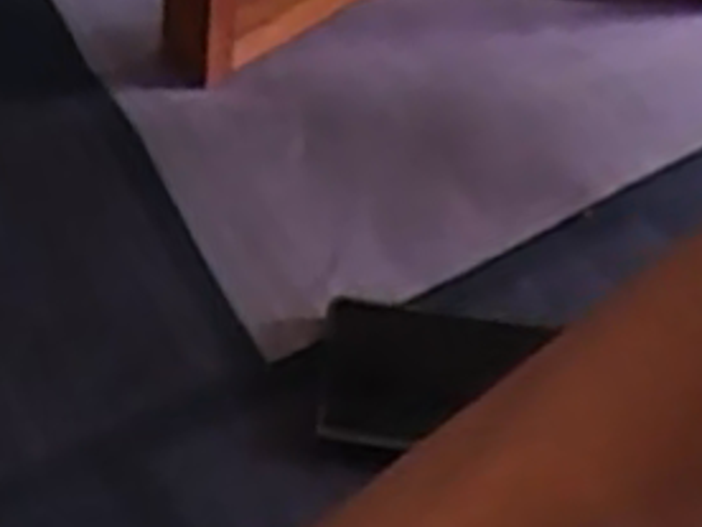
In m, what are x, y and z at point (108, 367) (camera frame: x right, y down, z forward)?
(-0.101, 0.044, 0.621)

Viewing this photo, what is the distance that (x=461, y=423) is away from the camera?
35.1 cm

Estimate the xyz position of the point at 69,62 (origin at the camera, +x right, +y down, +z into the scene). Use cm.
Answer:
(-15.0, -10.7, 79.1)

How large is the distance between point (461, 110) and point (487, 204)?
71 mm

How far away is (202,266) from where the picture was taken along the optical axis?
680mm

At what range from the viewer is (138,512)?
0.557 m

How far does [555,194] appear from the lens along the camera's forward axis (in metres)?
0.709

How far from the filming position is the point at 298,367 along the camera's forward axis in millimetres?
626

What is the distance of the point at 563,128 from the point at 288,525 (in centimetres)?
27.8

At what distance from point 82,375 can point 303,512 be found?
119mm

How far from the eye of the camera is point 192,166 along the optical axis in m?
0.724

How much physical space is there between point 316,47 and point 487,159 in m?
0.126

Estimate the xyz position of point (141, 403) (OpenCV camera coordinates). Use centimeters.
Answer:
(-8.4, 5.6, 59.9)

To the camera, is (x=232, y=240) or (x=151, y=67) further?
(x=151, y=67)

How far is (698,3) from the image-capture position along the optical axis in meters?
0.851

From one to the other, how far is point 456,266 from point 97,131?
19.7cm

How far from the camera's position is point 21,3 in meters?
0.857

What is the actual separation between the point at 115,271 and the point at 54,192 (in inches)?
2.21

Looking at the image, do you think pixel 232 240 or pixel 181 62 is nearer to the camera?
pixel 232 240

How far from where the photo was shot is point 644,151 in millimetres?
727
